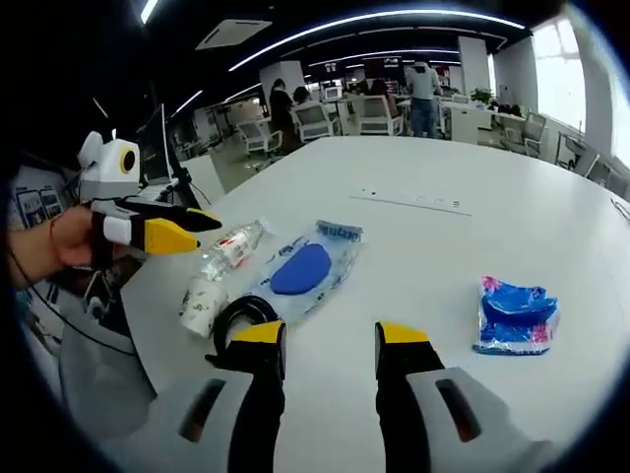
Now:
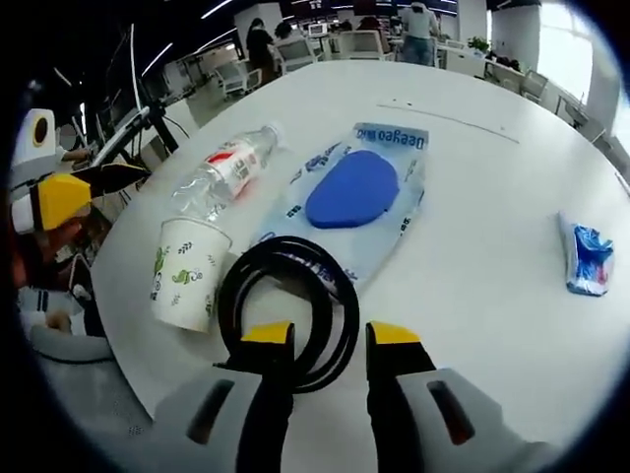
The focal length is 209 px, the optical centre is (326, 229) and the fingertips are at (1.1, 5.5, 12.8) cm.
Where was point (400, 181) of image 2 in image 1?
[331, 267]
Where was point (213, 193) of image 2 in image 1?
[221, 263]
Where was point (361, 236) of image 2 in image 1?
[295, 301]
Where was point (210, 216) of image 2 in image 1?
[218, 277]
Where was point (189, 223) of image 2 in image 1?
[204, 281]
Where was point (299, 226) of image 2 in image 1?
[265, 290]
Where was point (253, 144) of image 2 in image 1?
[247, 234]
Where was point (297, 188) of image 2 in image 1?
[269, 267]
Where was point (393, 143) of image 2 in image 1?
[337, 237]
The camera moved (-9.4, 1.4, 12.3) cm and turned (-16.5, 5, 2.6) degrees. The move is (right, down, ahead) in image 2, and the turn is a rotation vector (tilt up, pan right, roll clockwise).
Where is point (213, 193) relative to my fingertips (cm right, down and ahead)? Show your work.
In image 1: (221, 263)
Lens distortion: too large to triangulate
Depth by eye ≈ 19.8 cm
Right of the camera ≈ -12.1 cm
Down from the camera ≈ -3.9 cm
From the fingertips = (right, down, depth) - fingertips = (-12.1, -3.9, 19.8) - (1.1, 5.5, 12.8) = (-13.2, -9.4, 7.0) cm
Between the fingers? no
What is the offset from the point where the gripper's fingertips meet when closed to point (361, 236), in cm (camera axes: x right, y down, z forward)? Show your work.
In image 1: (295, 301)
Lens distortion: small
Corrected for the turn = (295, 301) rotated by (16.5, -5, -2.6) degrees = (280, 240)
Disparity in x = 280 - 361 = -81 px
Pixels from centre = 280 - 326 = -46 px
Depth = (focal length · move right - pixels from centre · move ahead) / disparity = (209 · (-9.4) - (-46) · 12.3) / (-81) = (-1964.6 - (-565.8)) / (-81) = -1398.8 / (-81) = 17.3 cm
Right of the camera = (x - centre x) · depth / focal length = (361 - 326) · 17.3 / 209 = 2.9 cm
Down from the camera = (y - centre y) · depth / focal length = (236 - 229) · 17.3 / 209 = 0.6 cm
From the fingertips = (right, down, depth) - fingertips = (2.9, 0.6, 17.3) - (1.1, 5.5, 12.8) = (1.8, -4.9, 4.5) cm
Between the fingers? no
